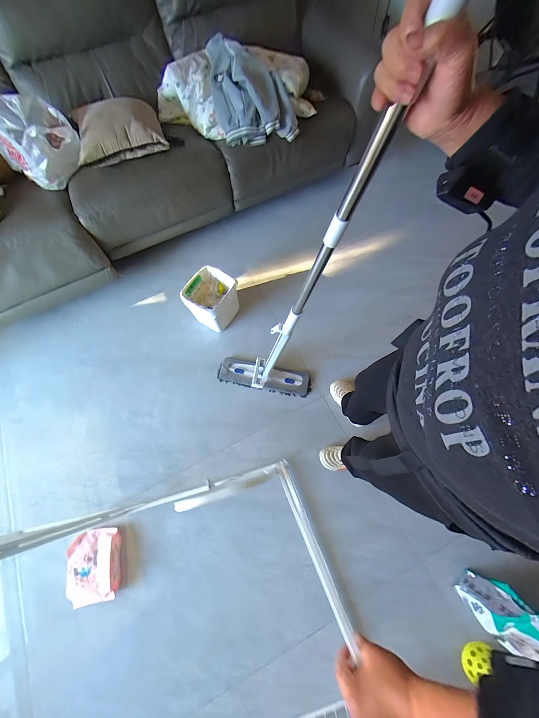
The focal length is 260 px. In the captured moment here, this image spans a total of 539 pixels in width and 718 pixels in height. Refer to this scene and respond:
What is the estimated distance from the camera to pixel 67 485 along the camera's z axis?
3.879ft

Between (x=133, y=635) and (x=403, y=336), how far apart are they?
1428 mm

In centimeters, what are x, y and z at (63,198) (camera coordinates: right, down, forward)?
(-98.6, -76.8, 125.7)

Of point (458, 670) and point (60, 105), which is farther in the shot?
point (60, 105)

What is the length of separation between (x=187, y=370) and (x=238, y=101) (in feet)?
4.068

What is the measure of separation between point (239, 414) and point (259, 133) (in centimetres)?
135.0

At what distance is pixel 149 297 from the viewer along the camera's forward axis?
153.8 centimetres

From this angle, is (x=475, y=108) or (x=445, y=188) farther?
(x=445, y=188)

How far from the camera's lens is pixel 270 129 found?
124.6 centimetres

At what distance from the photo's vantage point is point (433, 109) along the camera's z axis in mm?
271

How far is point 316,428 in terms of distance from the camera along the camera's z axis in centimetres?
123.4

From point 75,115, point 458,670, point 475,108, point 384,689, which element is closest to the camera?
point 475,108

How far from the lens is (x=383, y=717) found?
29.2cm

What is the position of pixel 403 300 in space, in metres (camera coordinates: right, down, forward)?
(0.744, -0.325, 1.458)

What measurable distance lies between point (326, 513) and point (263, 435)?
1.390 ft

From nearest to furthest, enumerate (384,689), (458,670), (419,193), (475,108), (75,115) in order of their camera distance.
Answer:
1. (475,108)
2. (384,689)
3. (458,670)
4. (75,115)
5. (419,193)

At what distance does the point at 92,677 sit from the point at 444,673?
1.262 meters

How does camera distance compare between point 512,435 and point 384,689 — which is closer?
point 512,435

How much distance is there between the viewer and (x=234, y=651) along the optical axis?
953mm

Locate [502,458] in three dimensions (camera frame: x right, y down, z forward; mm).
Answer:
(163, 70, 184)

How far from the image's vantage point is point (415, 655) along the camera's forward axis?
36.55 inches

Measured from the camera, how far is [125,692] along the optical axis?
93.9 cm

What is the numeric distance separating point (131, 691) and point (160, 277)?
178.5 cm
